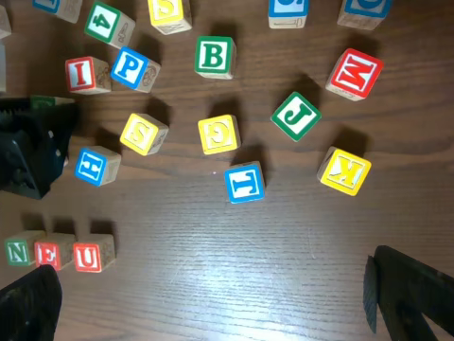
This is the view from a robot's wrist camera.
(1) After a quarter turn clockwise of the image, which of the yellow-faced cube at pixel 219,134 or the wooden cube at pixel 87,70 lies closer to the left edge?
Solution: The yellow-faced cube
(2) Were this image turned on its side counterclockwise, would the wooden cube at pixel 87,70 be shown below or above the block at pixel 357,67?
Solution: Below
